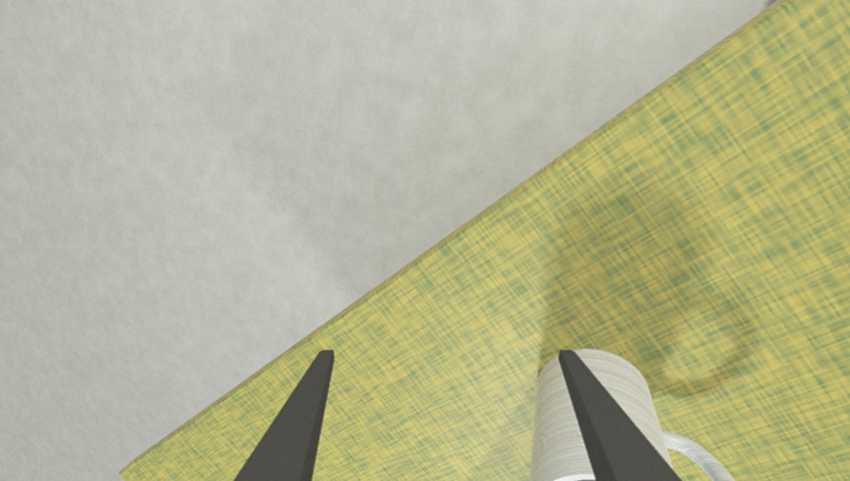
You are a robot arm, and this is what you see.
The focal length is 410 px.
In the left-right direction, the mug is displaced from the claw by 7 cm right.
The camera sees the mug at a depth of 21 cm.
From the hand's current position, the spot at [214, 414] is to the left.
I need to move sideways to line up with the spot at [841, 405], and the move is 24 cm right.
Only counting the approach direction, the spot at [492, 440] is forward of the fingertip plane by 9 cm.
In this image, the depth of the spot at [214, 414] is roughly 42 cm.
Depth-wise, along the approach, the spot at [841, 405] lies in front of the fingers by 5 cm.
